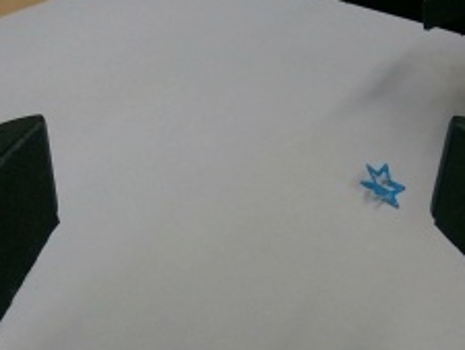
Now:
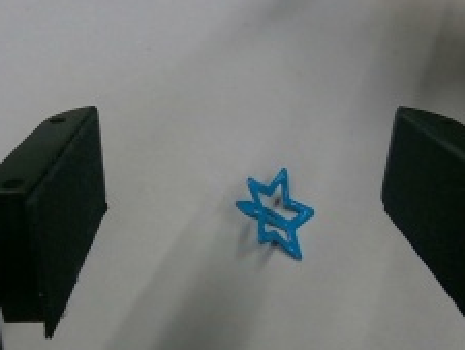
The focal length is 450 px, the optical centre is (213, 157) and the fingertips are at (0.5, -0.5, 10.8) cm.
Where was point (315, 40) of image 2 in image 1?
[401, 106]
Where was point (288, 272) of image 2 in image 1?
[392, 214]
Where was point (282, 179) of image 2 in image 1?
[385, 169]
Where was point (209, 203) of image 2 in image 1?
[343, 182]
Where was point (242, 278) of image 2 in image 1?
[364, 216]
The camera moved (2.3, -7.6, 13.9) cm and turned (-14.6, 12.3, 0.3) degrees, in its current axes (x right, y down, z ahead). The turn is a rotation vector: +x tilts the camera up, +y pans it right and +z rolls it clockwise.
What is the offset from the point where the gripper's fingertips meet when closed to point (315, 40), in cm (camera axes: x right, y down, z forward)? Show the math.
In image 1: (401, 106)
Lens distortion: small
With the camera's turn undone = (401, 106) rotated by (14.6, -12.3, -0.3) degrees = (302, -10)
Disparity in y = -10 − 40 = -50 px
Pixels from centre = -10 − 157 = -167 px
Depth = (focal length × move down − pixels from centre × move ahead) / disparity = (450 × (-7.6) − (-167) × 13.9) / (-50) = (-3420 − (-2321.3)) / (-50) = -1098.7 / (-50) = 22.0 cm
Right of the camera = (x − centre x) × depth / focal length = (315 − 213) × 22.0 / 450 = 5.0 cm
Down from the camera = (y − centre y) × depth / focal length = (40 − 157) × 22.0 / 450 = -5.7 cm
Offset = (right, down, depth) − fingertips = (5.0, -5.7, 22.0) − (0.5, -0.5, 10.8) = (4.5, -5.2, 11.2) cm
Is that point where the fingertips would close? no
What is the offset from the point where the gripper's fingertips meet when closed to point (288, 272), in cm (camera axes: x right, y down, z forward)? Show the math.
In image 1: (392, 214)
Lens distortion: small
With the camera's turn undone = (392, 214) rotated by (14.6, -12.3, -0.3) degrees = (287, 98)
Disparity in y = 98 − 272 = -174 px
Pixels from centre = 98 − 157 = -59 px
Depth = (focal length × move down − pixels from centre × move ahead) / disparity = (450 × (-7.6) − (-59) × 13.9) / (-174) = (-3420 − (-820.1)) / (-174) = -2599.9 / (-174) = 14.9 cm
Right of the camera = (x − centre x) × depth / focal length = (288 − 213) × 14.9 / 450 = 2.5 cm
Down from the camera = (y − centre y) × depth / focal length = (272 − 157) × 14.9 / 450 = 3.8 cm
Offset = (right, down, depth) − fingertips = (2.5, 3.8, 14.9) − (0.5, -0.5, 10.8) = (2.0, 4.3, 4.1) cm
Is that point where the fingertips would close? no
